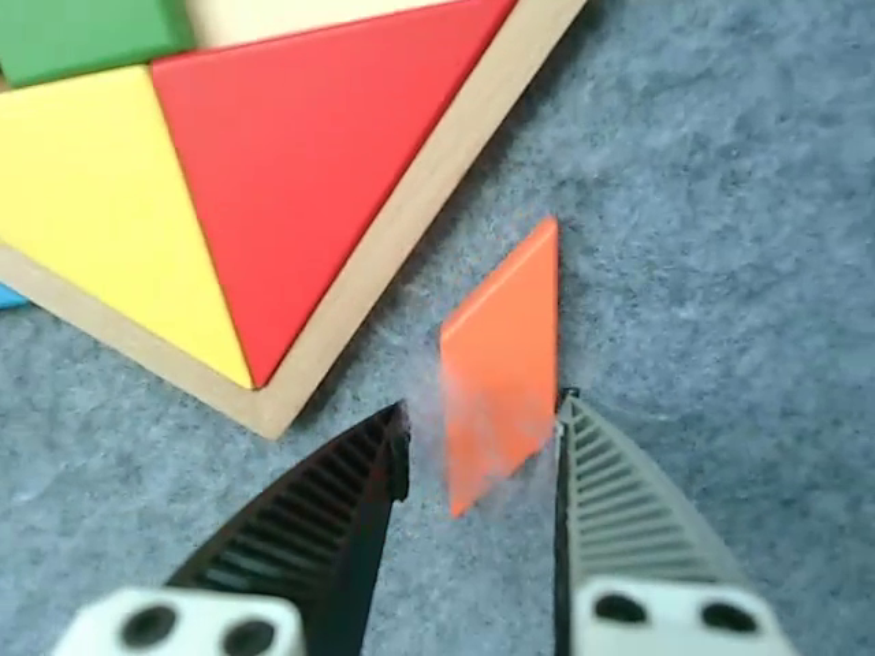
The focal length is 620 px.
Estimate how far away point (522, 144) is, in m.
0.124
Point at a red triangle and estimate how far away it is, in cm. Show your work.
Pixel: (298, 130)
Opposite edges: (179, 57), (388, 195)
Size in pixels = sqrt((388 - 179)**2 + (195 - 57)**2) = 250 px
Actual size ~ 4.5 cm
Depth = focal length * actual size / size in pixels = 620 * 4.5 / 250 = 11.2 cm
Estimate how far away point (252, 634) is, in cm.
7.3
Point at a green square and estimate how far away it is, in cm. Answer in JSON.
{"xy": [52, 40], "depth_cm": 11.2}
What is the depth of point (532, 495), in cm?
15.6
